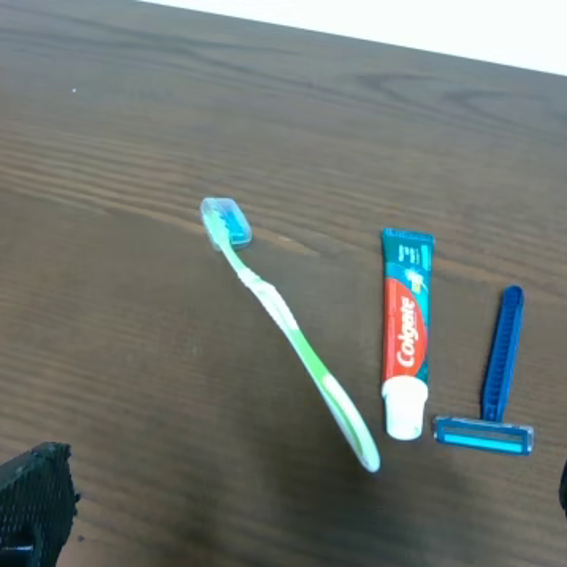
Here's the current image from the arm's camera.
Judging by the image, how wide do you think the toothpaste tube at pixel (407,246) is? (in centimetres)

2.1

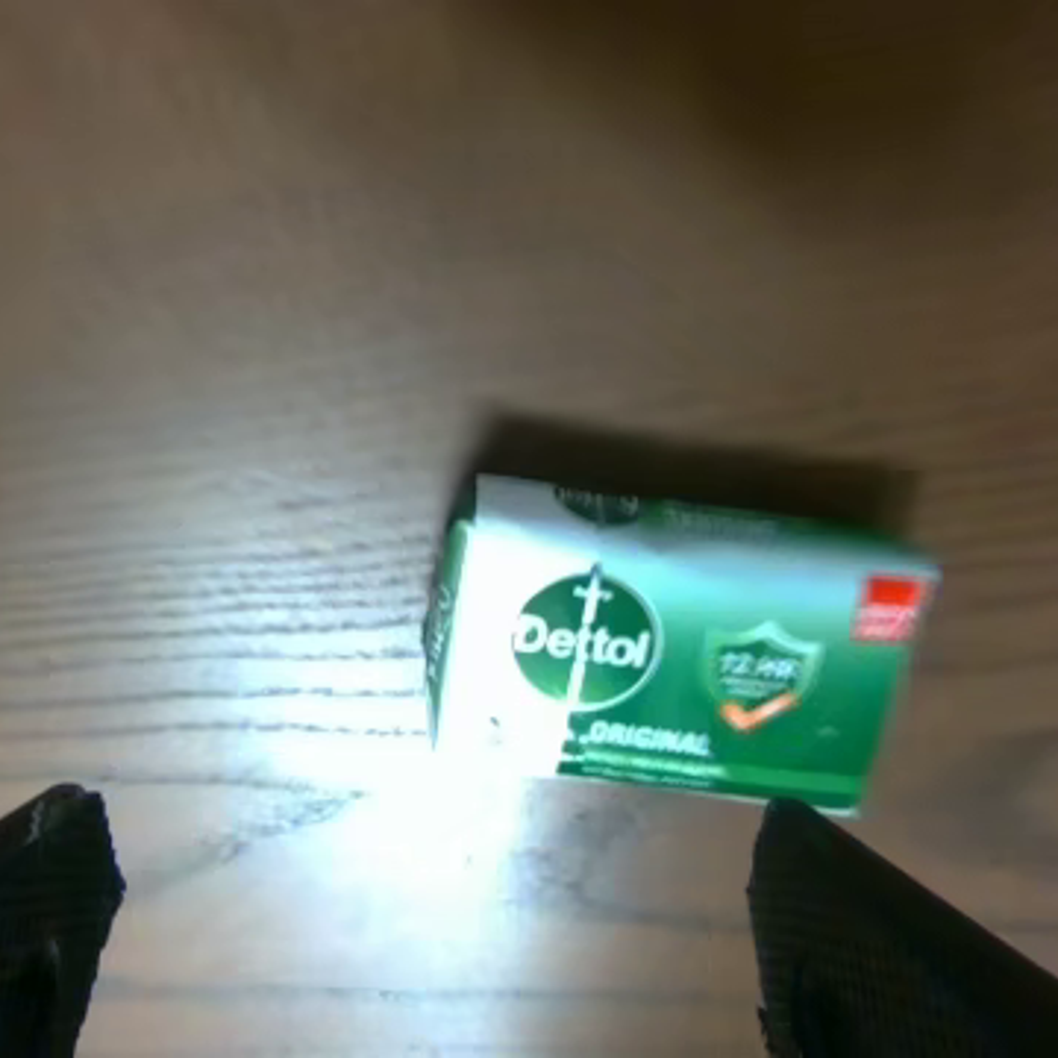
Judging by the image, how wide do you think the green soap is? (in centimetres)

5.5

